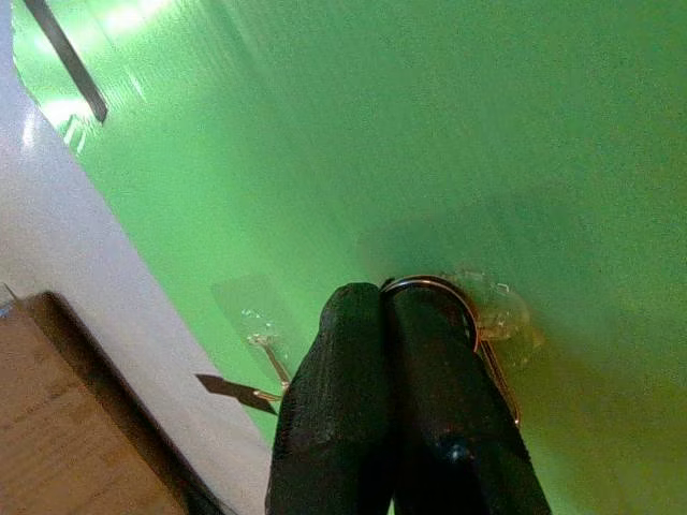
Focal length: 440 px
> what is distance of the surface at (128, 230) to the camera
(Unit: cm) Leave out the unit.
21.4
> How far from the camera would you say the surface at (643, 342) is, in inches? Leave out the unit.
2.9
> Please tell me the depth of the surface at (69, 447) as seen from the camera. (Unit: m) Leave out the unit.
0.558
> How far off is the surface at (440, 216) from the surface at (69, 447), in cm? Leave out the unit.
65.3
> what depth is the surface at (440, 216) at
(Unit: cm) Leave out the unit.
8.4
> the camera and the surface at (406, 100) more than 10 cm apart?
No.
